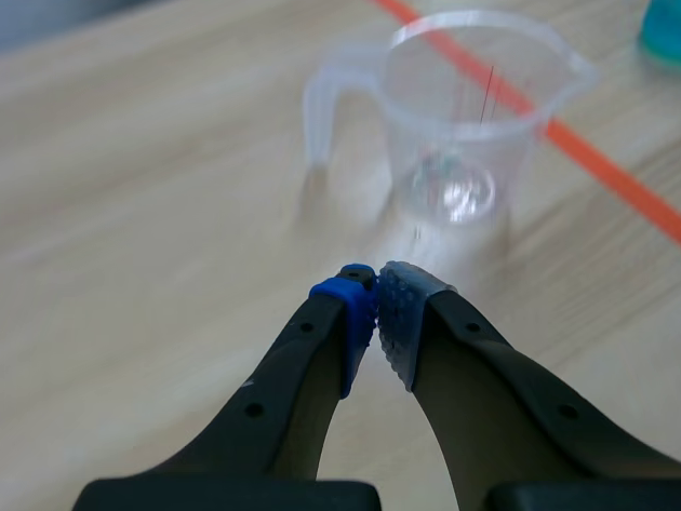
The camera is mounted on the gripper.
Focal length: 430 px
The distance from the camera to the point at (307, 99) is 32.3 centimetres.
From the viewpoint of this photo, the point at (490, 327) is 9.3 centimetres away.
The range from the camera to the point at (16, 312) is 24.2 centimetres.
